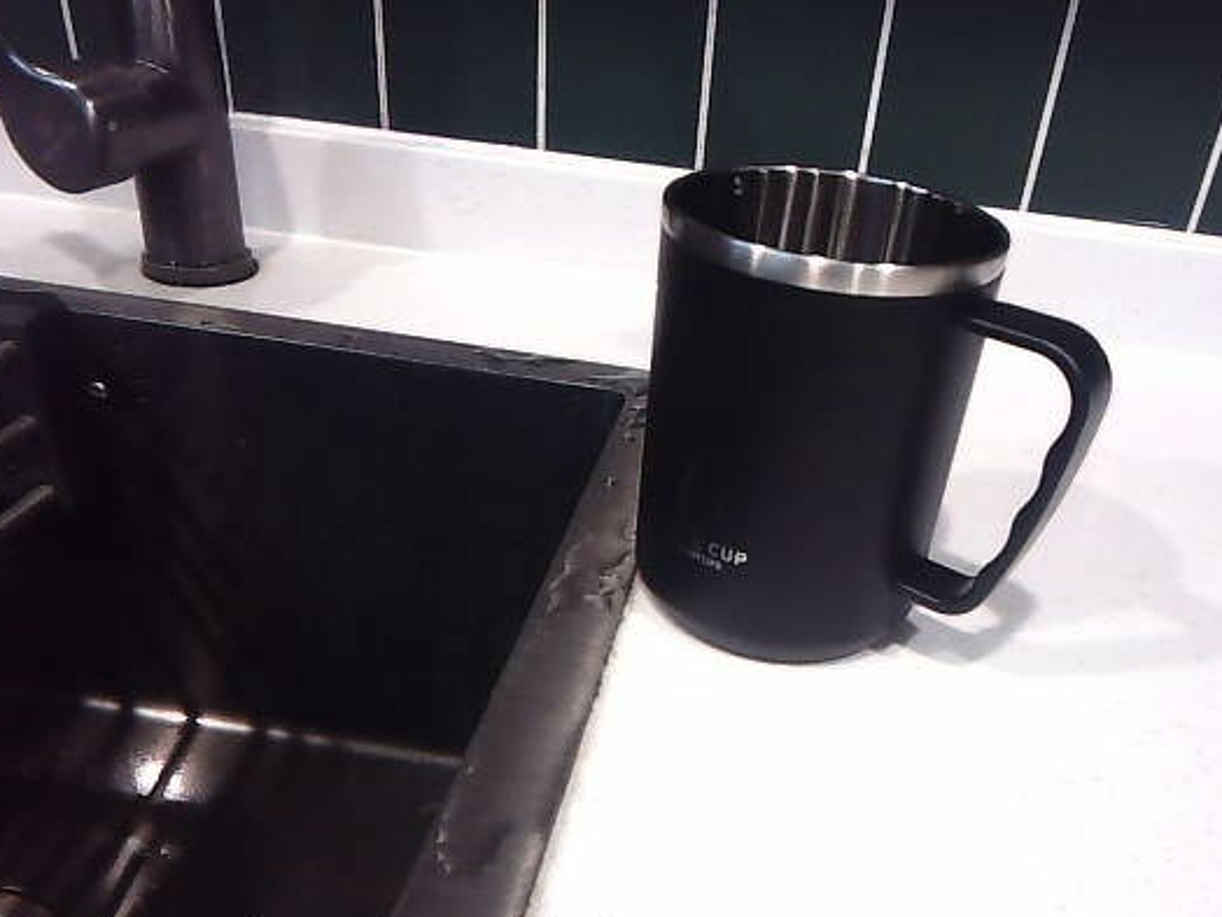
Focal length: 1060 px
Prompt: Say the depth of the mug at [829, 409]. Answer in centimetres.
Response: 24.3 cm

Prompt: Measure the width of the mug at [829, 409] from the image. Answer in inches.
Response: 4.2 in

